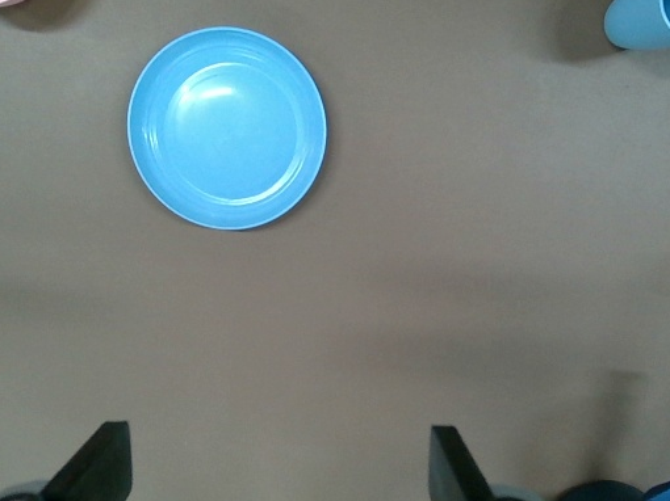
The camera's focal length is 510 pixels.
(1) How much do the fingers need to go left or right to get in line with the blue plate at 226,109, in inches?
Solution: Left: 3.1 inches
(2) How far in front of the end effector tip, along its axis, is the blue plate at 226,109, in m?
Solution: Around 0.378 meters
